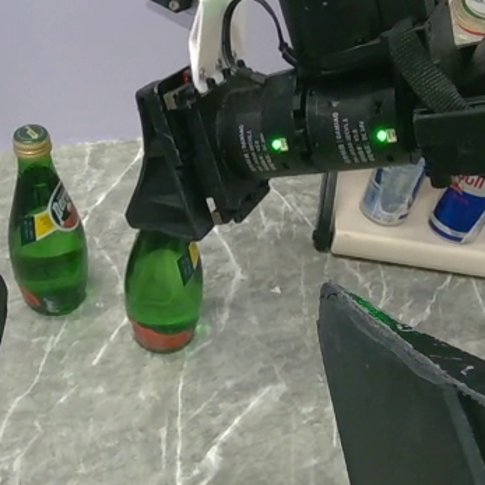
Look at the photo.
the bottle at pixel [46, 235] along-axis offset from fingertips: 19.9 cm
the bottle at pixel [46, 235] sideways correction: 10.8 cm to the left
